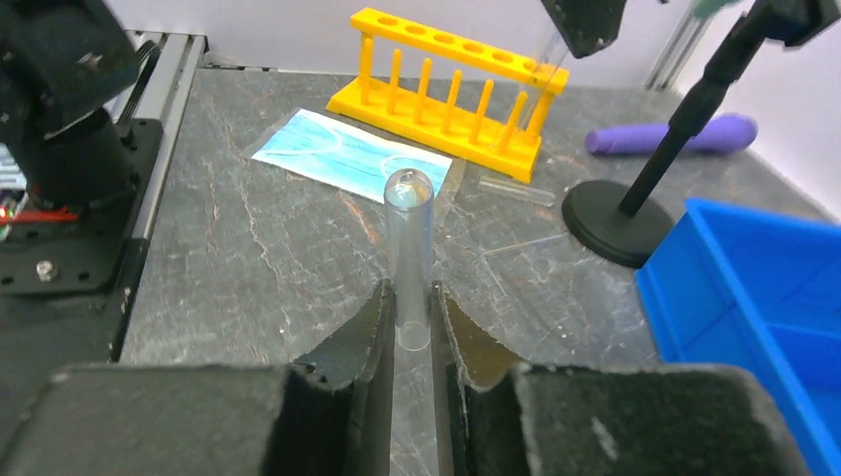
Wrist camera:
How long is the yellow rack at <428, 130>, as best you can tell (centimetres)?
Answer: 21.1 cm.
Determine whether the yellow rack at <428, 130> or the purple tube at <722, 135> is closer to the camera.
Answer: The yellow rack.
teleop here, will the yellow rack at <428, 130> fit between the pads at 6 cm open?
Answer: No.
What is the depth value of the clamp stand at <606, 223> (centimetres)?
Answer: 39.1 cm.
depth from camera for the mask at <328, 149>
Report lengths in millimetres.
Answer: 421 mm.
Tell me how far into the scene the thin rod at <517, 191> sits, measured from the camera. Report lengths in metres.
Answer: 0.425 m.
